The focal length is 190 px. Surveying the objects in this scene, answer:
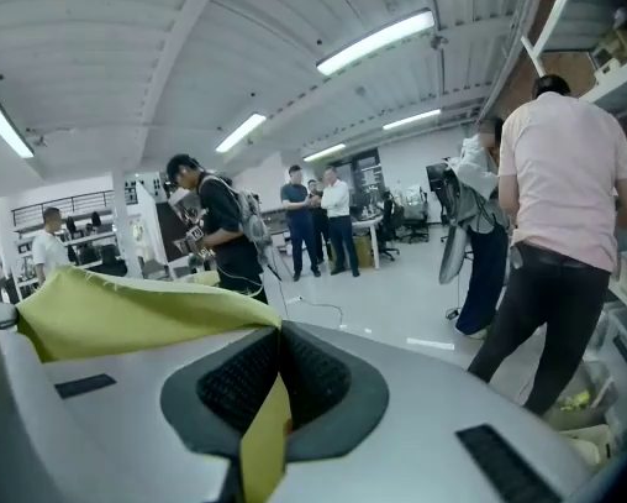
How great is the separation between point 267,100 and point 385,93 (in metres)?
2.09

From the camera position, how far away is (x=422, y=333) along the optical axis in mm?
1432

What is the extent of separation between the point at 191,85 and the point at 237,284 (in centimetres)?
238.3

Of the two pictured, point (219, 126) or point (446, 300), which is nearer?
point (446, 300)

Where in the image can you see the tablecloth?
(265, 431)

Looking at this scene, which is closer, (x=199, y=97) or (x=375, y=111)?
(x=199, y=97)

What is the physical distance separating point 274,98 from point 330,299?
295.5 centimetres

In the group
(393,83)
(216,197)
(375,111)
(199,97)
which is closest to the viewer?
(216,197)

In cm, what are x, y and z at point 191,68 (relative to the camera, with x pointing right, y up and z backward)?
(-122.1, 193.8, -115.0)

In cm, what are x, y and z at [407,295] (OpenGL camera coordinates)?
(106.2, -50.5, -202.6)

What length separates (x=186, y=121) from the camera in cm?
205.0

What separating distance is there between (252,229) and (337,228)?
72.83 inches

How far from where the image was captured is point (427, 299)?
1.87m

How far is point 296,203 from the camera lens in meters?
2.75

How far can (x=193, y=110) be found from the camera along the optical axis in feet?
6.11

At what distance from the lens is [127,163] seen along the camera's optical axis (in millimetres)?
2236

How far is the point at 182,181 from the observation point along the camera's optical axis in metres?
0.96

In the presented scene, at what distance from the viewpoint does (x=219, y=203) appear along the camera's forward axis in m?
0.99
